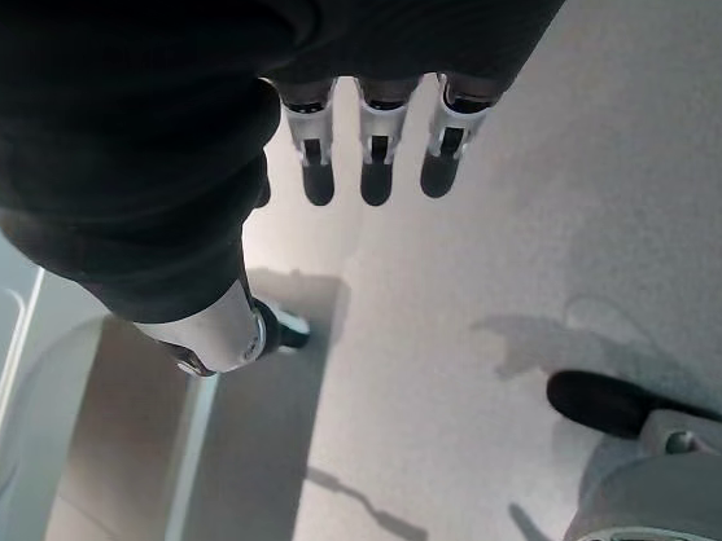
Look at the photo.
Question: Pixel (425, 185) is less than 380 mm from camera, true? Return a boolean.
Answer: true

Question: I want to know how far pixel (594, 445) is from the camera. Measure in millimeters.
Answer: 515 mm

Question: From this vantage point, how far off is pixel (465, 205) in millimeters?
Answer: 649 mm

